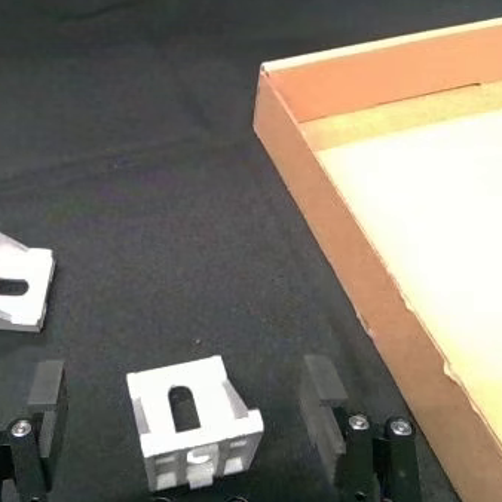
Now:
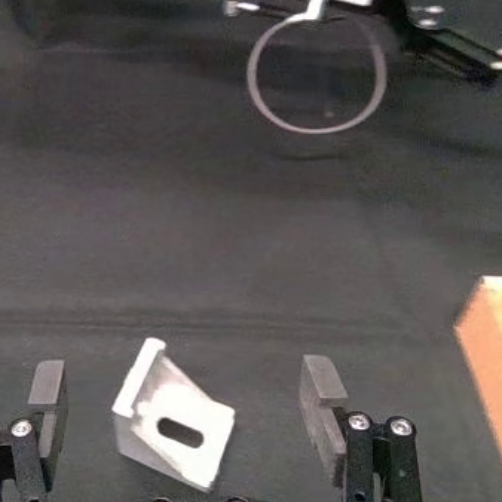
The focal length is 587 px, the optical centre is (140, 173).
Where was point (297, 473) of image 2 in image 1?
[125, 288]
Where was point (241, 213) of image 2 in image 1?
[35, 77]
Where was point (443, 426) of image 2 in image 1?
[252, 210]
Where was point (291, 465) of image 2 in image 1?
[119, 284]
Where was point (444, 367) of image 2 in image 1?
[247, 161]
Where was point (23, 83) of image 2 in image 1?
out of view
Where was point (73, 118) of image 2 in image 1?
out of view
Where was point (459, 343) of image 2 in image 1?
[257, 138]
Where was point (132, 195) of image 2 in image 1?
out of view
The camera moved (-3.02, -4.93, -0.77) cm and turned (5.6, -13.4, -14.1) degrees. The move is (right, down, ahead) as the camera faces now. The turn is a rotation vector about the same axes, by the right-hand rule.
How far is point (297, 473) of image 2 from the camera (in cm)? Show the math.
Same point in image 1: (125, 288)
Lens distortion: small
With the camera's turn undone = (125, 288) rotated by (-5.6, 13.4, 14.1) degrees = (228, 361)
Disparity in y = 361 - 473 = -112 px
Pixels from centre = 361 - 173 = 188 px
Depth = (focal length * move down - pixels from centre * move ahead) / disparity = (587 * (-4.93) - 188 * (-0.77)) / (-112) = (-2893.91 - (-144.76)) / (-112) = -2749.15 / (-112) = 24.5 cm
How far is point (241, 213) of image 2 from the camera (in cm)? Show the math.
Same point in image 1: (35, 77)
Lens distortion: small
With the camera's turn undone = (35, 77) rotated by (-5.6, 13.4, 14.1) degrees = (192, 130)
Disparity in y = 130 - 213 = -83 px
Pixels from centre = 130 - 173 = -43 px
Depth = (focal length * move down - pixels from centre * move ahead) / disparity = (587 * (-4.93) - (-43) * (-0.77)) / (-83) = (-2893.91 - 33.11) / (-83) = -2927.02 / (-83) = 35.3 cm
